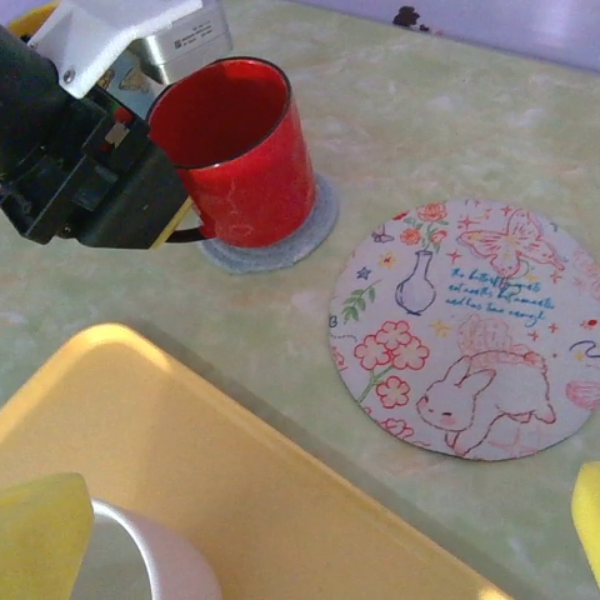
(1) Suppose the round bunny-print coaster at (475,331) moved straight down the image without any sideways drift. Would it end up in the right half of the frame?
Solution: yes
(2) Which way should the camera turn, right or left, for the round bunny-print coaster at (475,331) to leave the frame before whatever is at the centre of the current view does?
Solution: left
